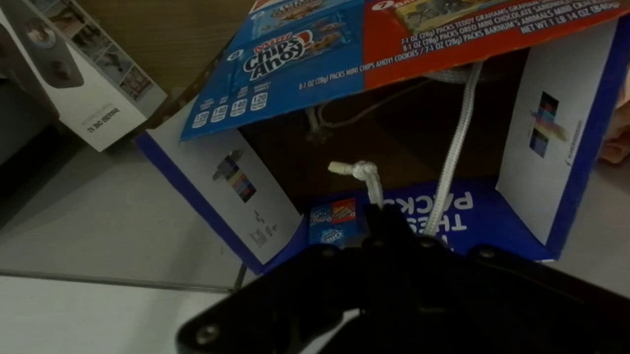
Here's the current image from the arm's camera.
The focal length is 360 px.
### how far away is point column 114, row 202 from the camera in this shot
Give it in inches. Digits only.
18.4

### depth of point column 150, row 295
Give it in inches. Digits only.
14.1

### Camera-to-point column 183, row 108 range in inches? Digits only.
9.8

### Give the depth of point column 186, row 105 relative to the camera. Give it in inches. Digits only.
9.9

